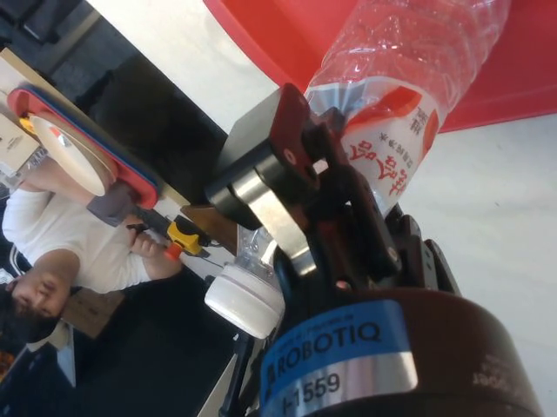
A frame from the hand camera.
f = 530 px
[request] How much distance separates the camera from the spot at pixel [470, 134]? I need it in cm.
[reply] 39.9 cm
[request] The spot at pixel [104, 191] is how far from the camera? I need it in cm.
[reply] 123.4 cm
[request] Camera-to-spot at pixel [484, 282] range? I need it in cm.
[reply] 59.3 cm
